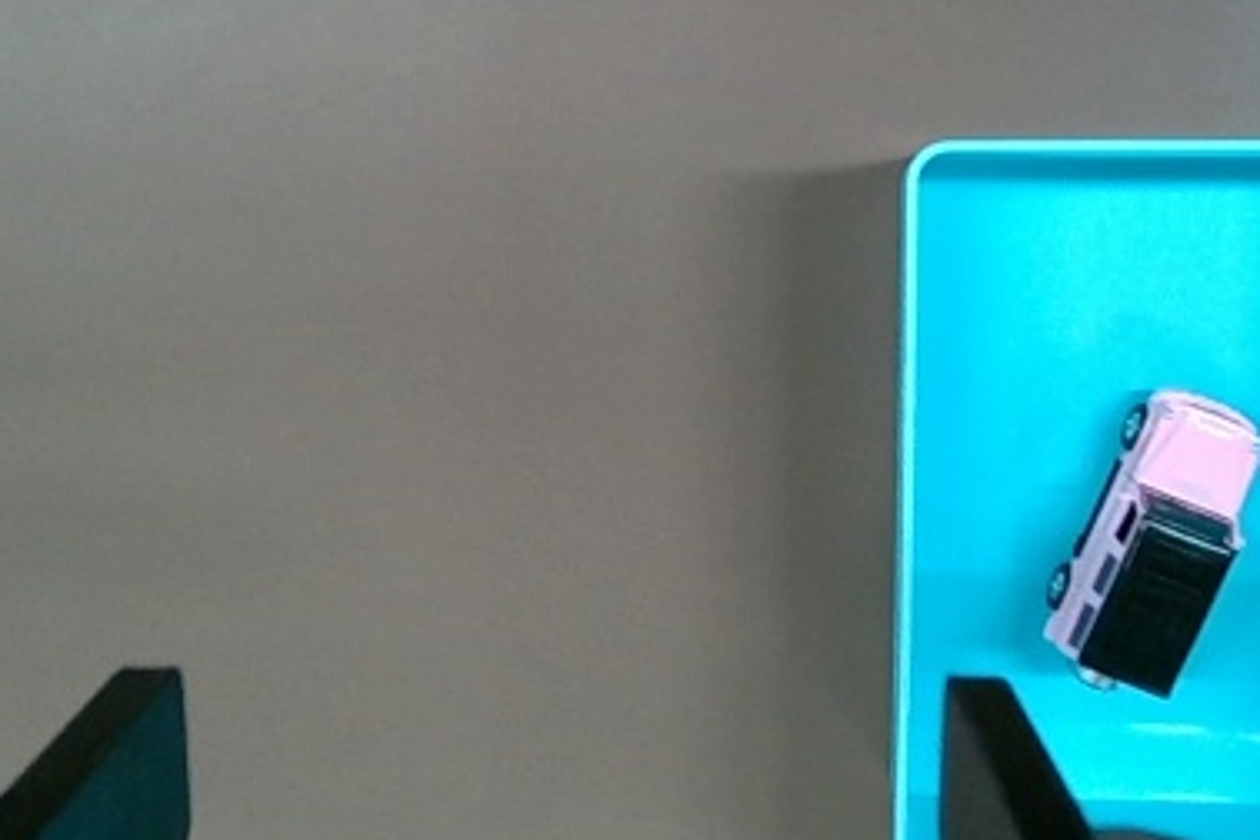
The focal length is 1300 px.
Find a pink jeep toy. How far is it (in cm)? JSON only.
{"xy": [1131, 598], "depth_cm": 53.2}
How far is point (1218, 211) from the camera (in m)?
0.566
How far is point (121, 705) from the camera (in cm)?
13.8
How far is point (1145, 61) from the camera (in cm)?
55.9
